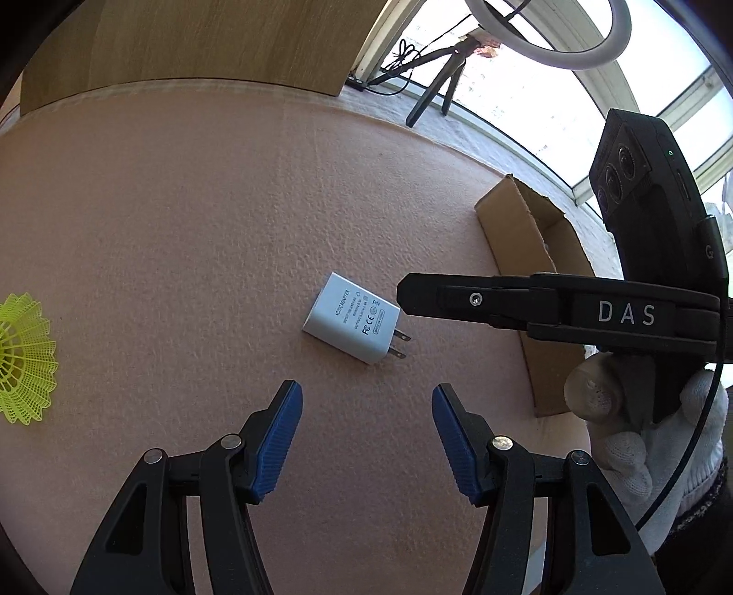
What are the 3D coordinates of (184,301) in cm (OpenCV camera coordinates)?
(-10.2, -0.6, 13.2)

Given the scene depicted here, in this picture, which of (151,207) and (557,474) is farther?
(151,207)

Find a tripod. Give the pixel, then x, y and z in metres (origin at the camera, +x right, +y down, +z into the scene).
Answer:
(435, 92), at (0.101, -0.329, 0.318)

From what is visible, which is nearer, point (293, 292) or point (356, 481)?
point (356, 481)

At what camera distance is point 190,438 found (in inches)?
4.26

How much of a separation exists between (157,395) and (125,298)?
59 mm

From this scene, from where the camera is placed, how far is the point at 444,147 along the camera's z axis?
1.179 ft

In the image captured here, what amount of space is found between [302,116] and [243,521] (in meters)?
0.329

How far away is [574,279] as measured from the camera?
0.216 ft

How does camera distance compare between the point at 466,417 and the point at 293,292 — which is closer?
the point at 466,417

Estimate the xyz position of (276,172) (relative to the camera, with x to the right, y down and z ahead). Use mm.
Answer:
(-73, -112, 197)

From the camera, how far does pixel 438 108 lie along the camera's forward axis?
45.3cm

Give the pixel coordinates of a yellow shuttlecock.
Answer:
(23, 362)

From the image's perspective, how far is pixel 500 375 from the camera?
0.217 meters

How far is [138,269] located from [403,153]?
0.963 ft

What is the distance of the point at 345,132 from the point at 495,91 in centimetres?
47.8

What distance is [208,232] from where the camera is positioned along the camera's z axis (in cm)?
15.4

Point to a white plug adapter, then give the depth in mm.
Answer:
(351, 324), 148 mm

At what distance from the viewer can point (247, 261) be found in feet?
0.521

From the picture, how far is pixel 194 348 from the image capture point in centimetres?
12.6
